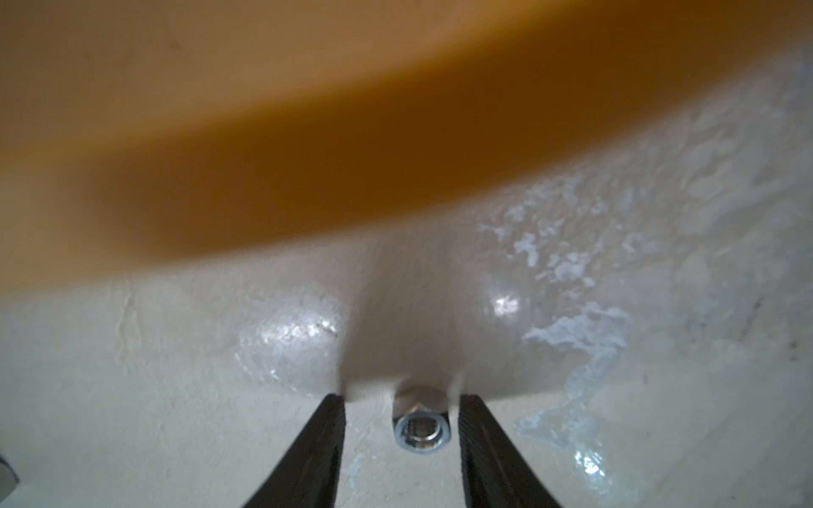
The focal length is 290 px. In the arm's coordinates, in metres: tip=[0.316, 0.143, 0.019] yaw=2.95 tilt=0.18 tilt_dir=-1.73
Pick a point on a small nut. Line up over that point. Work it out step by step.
Small nut: at (421, 427)
Going straight down, the gripper lands at: (403, 409)
Offset right in the picture: about 0.008 m
Offset up in the picture: about -0.008 m
Picture right, in the arm's axes = (cos(yaw), sin(yaw)) = (cos(2.95), sin(2.95)) = (-0.982, 0.190)
Picture up, in the arm's axes = (-sin(yaw), cos(yaw)) = (-0.190, -0.982)
Move = offset right * picture right + offset up * picture up = 0.008 * (-0.982, 0.190) + (-0.008) * (-0.190, -0.982) = (-0.006, 0.009) m
Goal = tip + move = (0.316, 0.143) + (-0.006, 0.009) = (0.310, 0.152) m
Length of the move = sqrt((-0.006)^2 + 0.009^2) = 0.011 m
Lined up before the move (within 0.02 m)? 0.011 < 0.02, so yes
